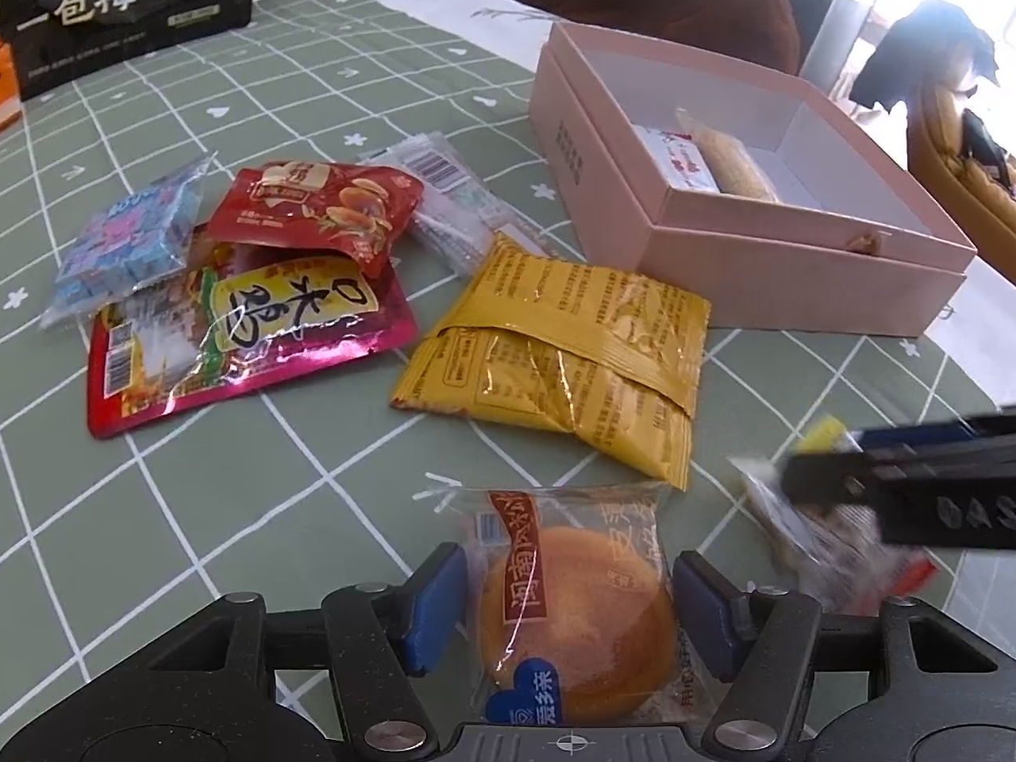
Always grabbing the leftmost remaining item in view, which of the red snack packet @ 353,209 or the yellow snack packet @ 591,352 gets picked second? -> the yellow snack packet
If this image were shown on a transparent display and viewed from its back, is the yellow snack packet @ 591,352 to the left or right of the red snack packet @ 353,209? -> left
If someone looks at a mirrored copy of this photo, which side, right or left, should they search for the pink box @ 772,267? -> left
